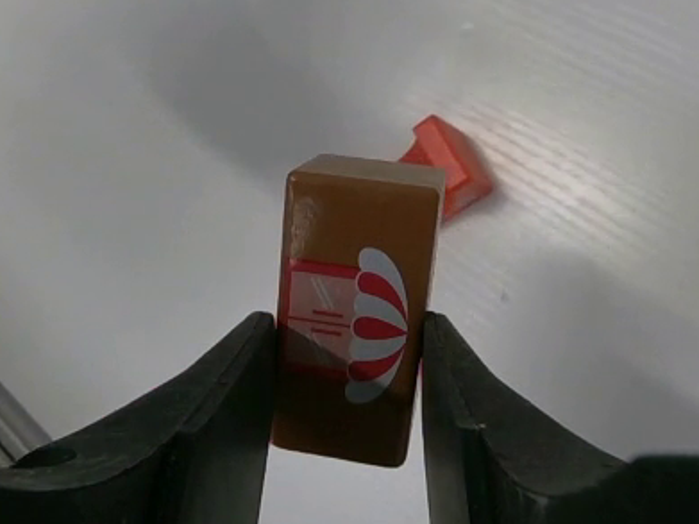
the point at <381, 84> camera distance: 29.4 cm
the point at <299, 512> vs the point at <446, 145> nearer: the point at <446, 145>
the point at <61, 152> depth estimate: 37.8 cm
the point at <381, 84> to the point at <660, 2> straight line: 11.2 cm
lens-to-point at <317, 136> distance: 30.7 cm
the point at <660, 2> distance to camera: 24.4 cm
